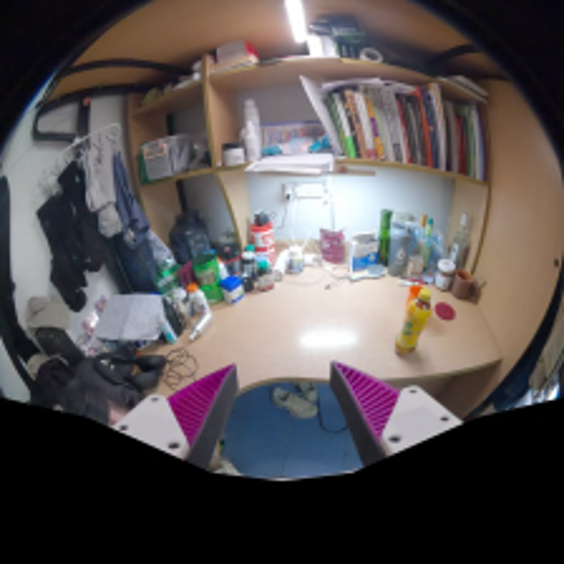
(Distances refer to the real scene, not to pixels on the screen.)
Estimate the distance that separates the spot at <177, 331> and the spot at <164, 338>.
Approx. 5.6cm.
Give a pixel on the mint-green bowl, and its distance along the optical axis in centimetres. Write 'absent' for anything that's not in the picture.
absent
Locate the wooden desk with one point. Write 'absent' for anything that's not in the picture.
<315, 341>
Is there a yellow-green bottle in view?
Yes.
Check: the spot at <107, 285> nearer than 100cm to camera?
Yes.
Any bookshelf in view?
Yes.
